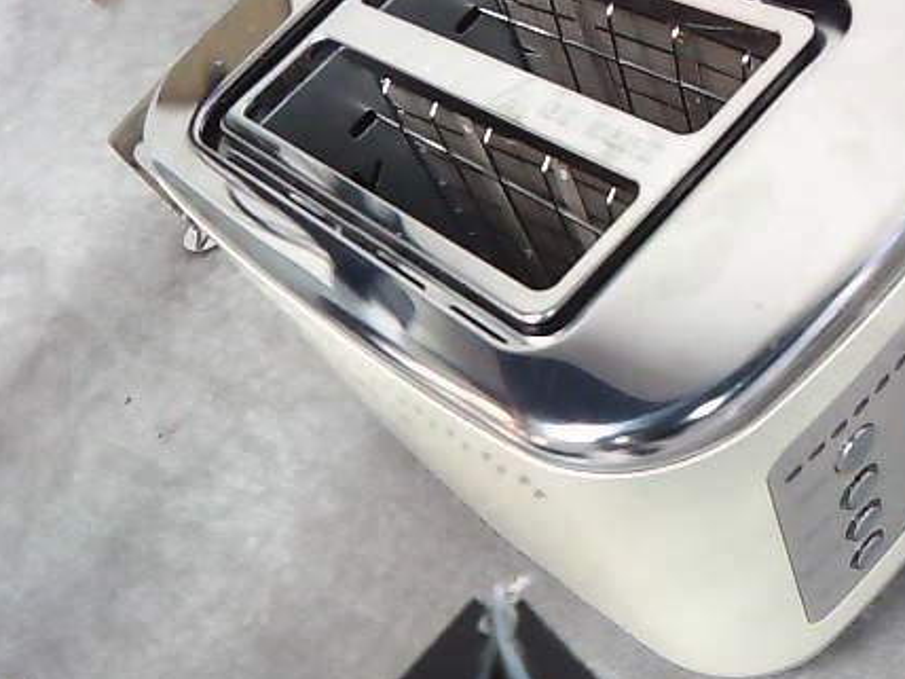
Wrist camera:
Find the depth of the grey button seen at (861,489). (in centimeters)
25.3

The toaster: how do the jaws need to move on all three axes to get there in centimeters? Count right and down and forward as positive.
+2.8, -3.9, +12.2

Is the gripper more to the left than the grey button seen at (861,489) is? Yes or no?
Yes

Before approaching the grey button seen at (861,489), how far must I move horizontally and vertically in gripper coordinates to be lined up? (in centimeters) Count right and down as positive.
+9.2, +3.3

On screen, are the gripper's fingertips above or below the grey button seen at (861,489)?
Below

